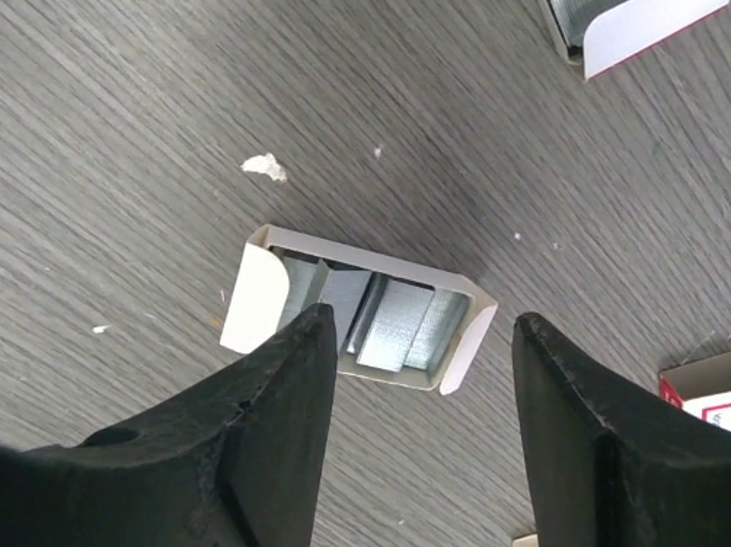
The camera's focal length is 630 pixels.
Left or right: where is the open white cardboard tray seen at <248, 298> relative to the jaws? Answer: left
